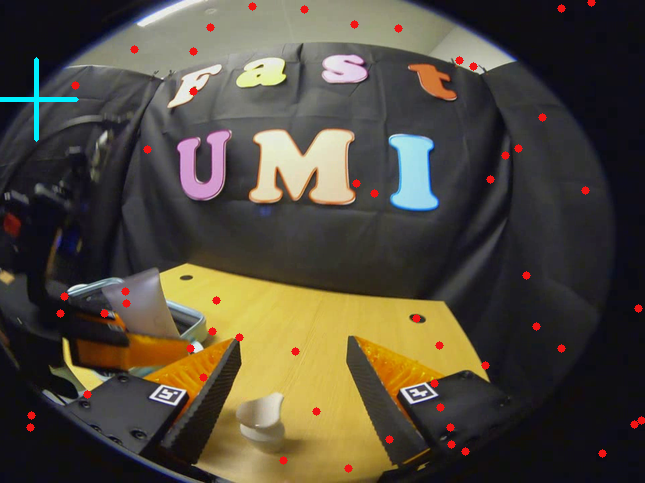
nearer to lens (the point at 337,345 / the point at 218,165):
the point at 337,345
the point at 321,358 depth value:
401 mm
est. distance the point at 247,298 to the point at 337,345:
341 mm
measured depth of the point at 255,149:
737 mm
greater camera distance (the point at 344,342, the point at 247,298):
the point at 247,298
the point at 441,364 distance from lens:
365 mm
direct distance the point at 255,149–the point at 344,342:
790 mm
